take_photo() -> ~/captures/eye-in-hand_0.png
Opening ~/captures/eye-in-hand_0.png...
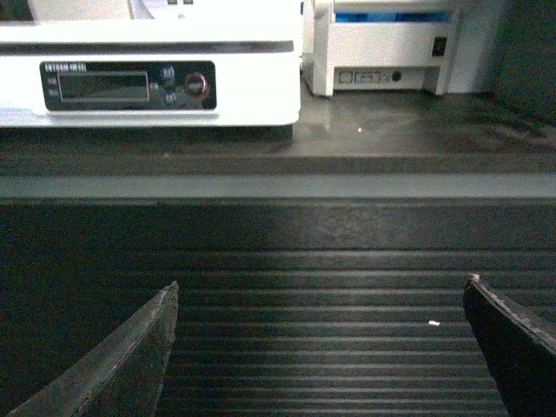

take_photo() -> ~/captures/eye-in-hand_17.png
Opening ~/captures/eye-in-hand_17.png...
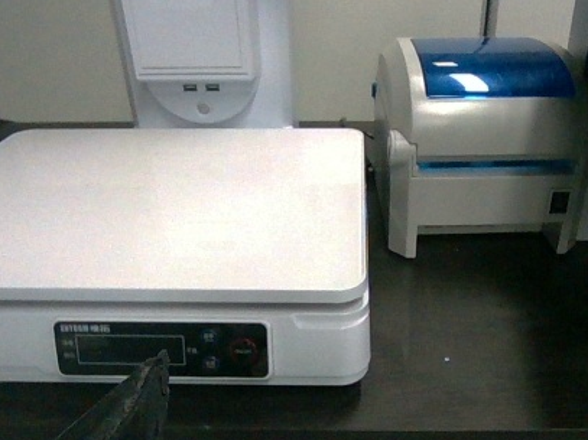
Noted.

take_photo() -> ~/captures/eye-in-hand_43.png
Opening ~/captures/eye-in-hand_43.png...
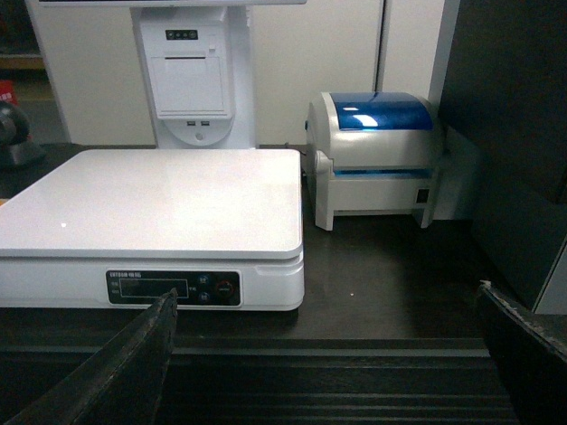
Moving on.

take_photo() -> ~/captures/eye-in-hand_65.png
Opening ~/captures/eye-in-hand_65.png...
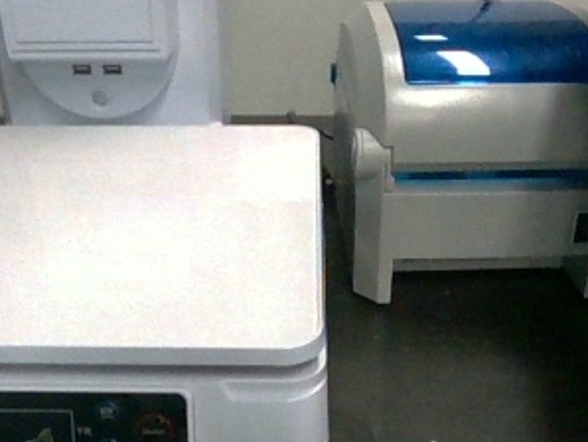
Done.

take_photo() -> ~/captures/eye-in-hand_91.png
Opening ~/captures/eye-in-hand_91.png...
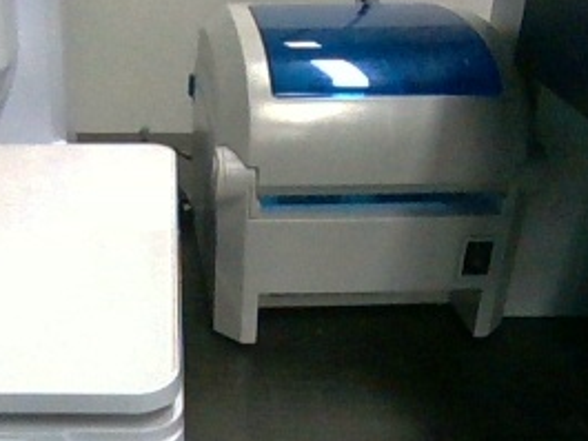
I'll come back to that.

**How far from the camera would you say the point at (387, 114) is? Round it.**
Approx. 50 cm.

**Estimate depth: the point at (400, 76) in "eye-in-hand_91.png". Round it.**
Approx. 51 cm.

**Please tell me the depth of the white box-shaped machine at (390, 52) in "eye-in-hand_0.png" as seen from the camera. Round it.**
Approx. 42 cm.

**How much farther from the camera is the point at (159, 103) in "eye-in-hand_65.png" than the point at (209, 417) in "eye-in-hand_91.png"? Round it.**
20 cm.

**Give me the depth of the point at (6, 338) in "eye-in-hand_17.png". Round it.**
Approx. 38 cm.

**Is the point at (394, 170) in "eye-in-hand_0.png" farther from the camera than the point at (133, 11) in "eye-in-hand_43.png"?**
No.

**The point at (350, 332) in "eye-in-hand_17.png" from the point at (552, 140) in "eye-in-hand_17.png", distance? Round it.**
Approx. 25 cm.

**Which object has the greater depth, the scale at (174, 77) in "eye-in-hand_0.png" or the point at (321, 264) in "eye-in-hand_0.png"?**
The point at (321, 264) in "eye-in-hand_0.png".

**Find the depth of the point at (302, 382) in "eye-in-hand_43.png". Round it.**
Approx. 39 cm.

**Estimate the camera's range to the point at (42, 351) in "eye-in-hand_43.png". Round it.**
Approx. 37 cm.

